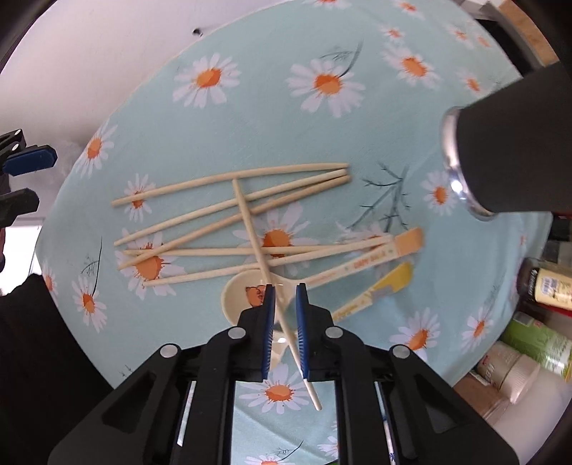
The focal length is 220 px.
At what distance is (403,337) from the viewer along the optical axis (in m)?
0.16

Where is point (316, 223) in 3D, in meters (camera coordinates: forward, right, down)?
(0.150, 0.022, -0.010)

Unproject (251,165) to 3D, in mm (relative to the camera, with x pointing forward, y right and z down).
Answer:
(147, -22, -51)

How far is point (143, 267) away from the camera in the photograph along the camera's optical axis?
15.2 cm

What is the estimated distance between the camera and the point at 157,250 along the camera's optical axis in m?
0.15

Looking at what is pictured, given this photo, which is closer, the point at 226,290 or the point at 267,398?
the point at 226,290

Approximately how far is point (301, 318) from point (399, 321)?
11.4 centimetres

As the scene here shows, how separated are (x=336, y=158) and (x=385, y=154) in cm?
4.0

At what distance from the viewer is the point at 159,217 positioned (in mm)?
149

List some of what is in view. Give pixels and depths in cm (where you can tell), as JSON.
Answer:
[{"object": "daisy tablecloth", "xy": [179, 118], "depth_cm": 14.4}, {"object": "black utensil holder", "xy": [514, 150]}]

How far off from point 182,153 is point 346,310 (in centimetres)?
16.7

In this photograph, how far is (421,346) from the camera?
157 mm

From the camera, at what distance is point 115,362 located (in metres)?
0.16

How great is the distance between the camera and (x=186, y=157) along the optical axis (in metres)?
0.15

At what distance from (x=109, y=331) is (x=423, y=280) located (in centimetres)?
29.9

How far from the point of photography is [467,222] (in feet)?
0.49
